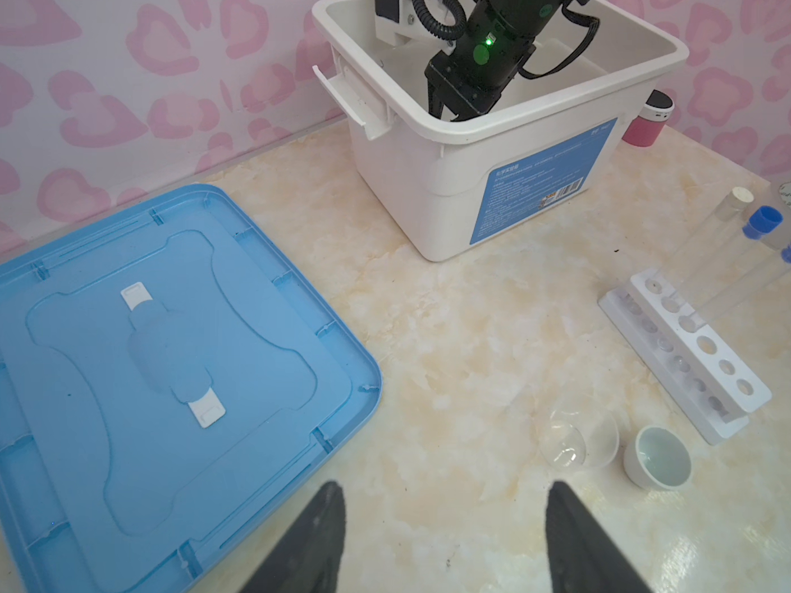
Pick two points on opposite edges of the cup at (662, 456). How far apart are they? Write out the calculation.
Physical size ≈ 4.9 cm
Edges: (638, 485), (679, 437)
Size in the image = √((679 - 638)² + (485 - 437)²) = 63 px
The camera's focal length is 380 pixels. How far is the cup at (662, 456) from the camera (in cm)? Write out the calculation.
Distance = focal length · physical size / size in the image = 380 · 4.9 / 63 = 29.6 cm
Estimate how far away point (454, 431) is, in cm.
32.0
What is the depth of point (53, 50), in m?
0.34
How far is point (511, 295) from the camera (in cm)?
40.5
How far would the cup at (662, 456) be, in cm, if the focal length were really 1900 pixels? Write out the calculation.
Distance = focal length · physical size / size in the image = 1900 · 4.9 / 63 = 147.8 cm
